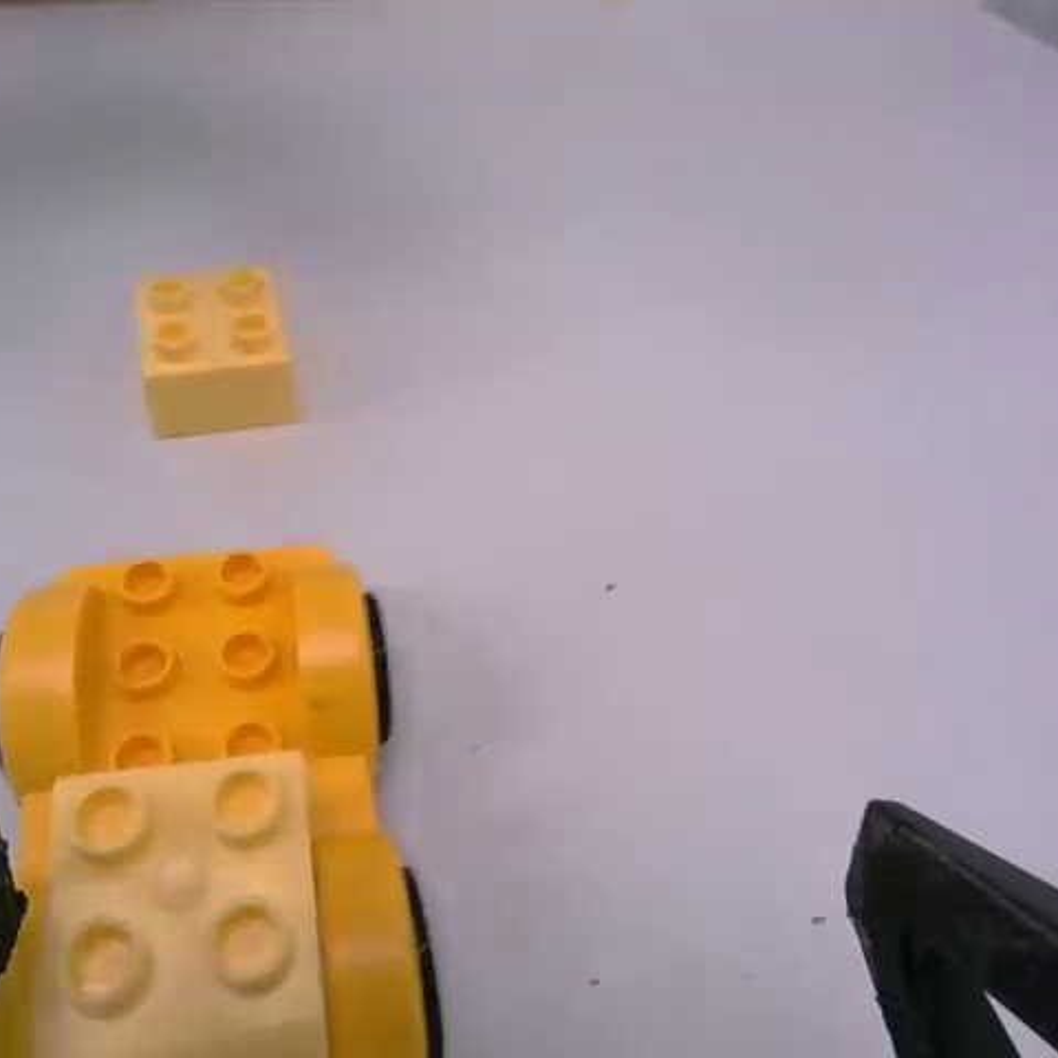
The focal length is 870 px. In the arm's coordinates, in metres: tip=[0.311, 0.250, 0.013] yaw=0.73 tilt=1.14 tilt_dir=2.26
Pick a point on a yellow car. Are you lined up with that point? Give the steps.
Yellow car: at (199, 642)
Going straight down, the gripper lands at: (418, 910)
Gap right in the image: about -0.036 m
Gap up in the image: about 0.044 m
Image right, in the arm's axes = (cos(yaw), sin(yaw)) = (cos(0.73), sin(0.73)) = (0.745, 0.667)
Image up, in the arm's axes = (-sin(yaw), cos(yaw)) = (-0.667, 0.745)
Move = gap right * image right + gap up * image up = -0.036 * (0.745, 0.667) + 0.044 * (-0.667, 0.745) = (-0.056, 0.009) m
Target = tip + move = (0.311, 0.250) + (-0.056, 0.009) = (0.255, 0.259) m
Length of the move = sqrt((-0.056)^2 + 0.009^2) = 0.057 m
Lined up (within 0.02 m)? 0.057 >= 0.02, so no
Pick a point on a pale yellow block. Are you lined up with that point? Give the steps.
Pale yellow block: at (177, 904)
Going straight down, the gripper lands at: (418, 910)
Gap right in the image: about -0.030 m
Gap up in the image: about -0.002 m
Image right, in the arm's axes = (cos(yaw), sin(yaw)) = (cos(0.73), sin(0.73)) = (0.745, 0.667)
Image up, in the arm's axes = (-sin(yaw), cos(yaw)) = (-0.667, 0.745)
Move = gap right * image right + gap up * image up = -0.030 * (0.745, 0.667) + (-0.002) * (-0.667, 0.745) = (-0.021, -0.021) m
Target = tip + move = (0.311, 0.250) + (-0.021, -0.021) = (0.290, 0.229) m
Length of the move = sqrt((-0.021)^2 + (-0.021)^2) = 0.030 m
Lined up (within 0.02 m)? 0.030 >= 0.02, so no
